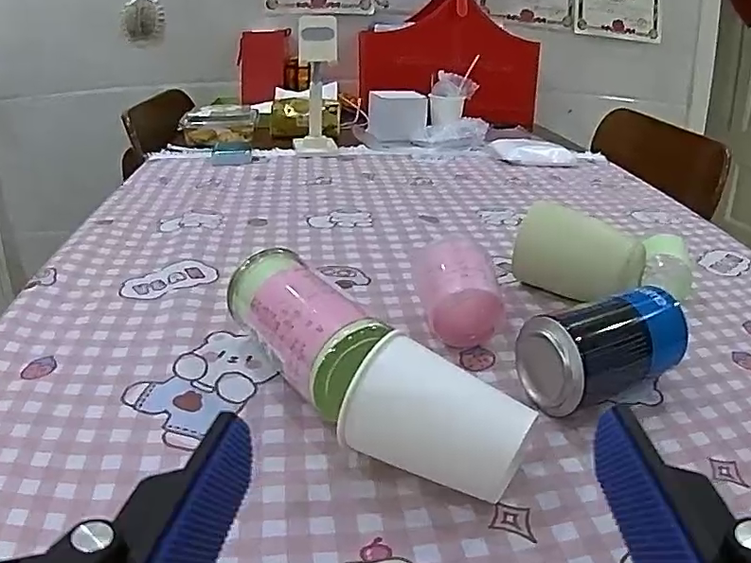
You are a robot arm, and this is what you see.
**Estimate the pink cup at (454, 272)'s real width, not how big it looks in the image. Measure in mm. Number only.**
57

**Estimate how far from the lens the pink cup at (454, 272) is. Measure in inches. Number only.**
17.1

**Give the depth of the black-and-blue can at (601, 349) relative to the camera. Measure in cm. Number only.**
33.8

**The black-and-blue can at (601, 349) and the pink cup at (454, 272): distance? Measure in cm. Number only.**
13.6

